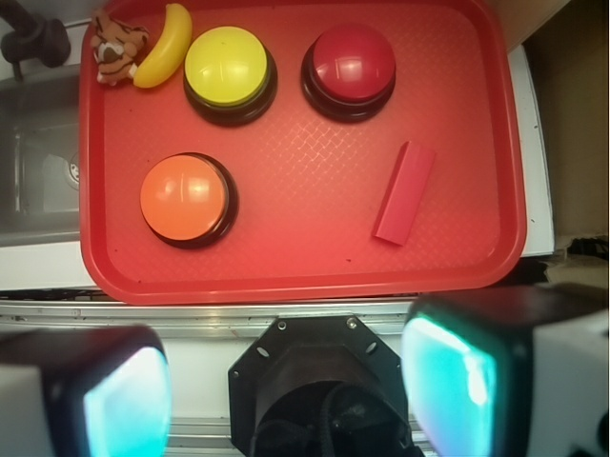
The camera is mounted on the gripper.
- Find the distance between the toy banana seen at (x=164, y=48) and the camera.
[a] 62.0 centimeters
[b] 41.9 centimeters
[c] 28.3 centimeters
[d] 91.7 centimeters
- [c] 28.3 centimeters
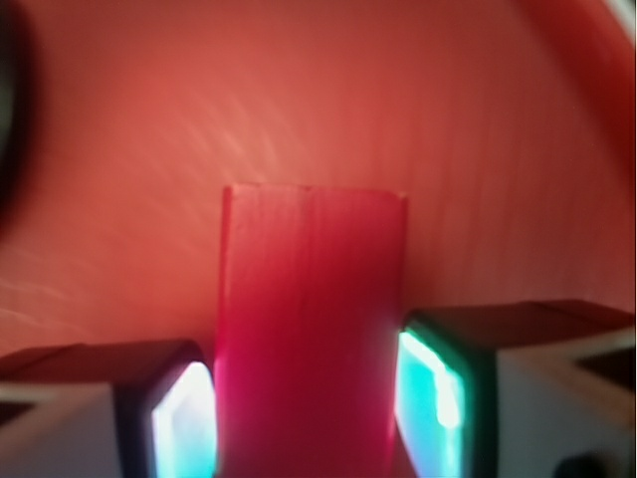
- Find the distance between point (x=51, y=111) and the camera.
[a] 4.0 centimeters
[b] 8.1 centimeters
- [b] 8.1 centimeters
